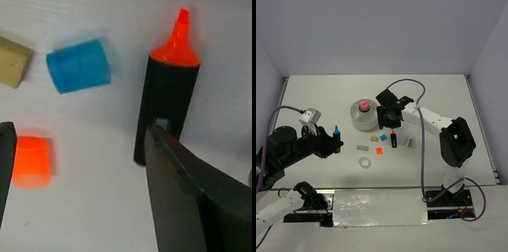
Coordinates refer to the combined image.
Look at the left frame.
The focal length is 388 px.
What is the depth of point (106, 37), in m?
0.216
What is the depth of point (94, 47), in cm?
21.3
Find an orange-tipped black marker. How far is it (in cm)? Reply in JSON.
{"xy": [168, 101], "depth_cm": 21.3}
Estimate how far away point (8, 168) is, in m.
0.142
